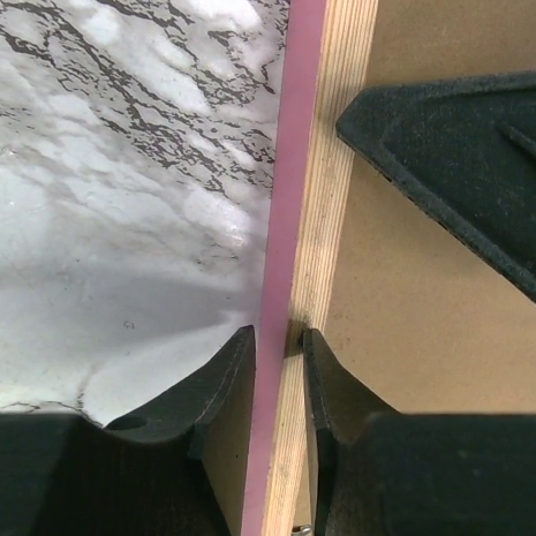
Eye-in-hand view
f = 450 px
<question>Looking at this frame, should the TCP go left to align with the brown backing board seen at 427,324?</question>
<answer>Nope.</answer>
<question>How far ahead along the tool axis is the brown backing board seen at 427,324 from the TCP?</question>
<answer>33 millimetres forward.</answer>
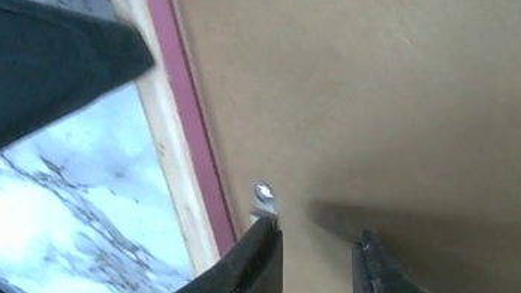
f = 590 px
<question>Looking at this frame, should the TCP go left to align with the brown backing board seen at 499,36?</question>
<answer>Nope.</answer>
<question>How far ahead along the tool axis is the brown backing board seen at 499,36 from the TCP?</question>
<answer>12 millimetres forward.</answer>
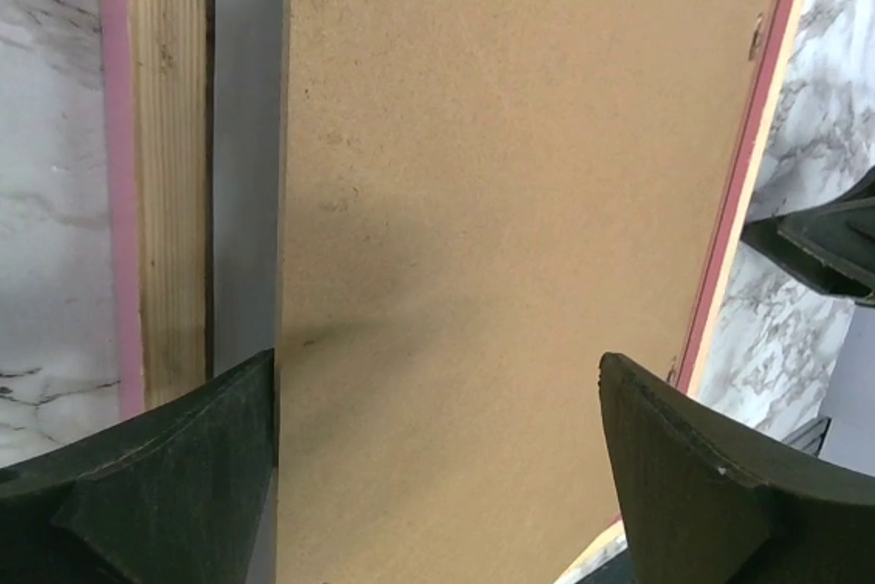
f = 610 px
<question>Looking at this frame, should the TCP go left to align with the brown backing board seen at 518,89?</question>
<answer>Nope.</answer>
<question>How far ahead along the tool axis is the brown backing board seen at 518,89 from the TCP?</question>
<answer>83 millimetres forward.</answer>
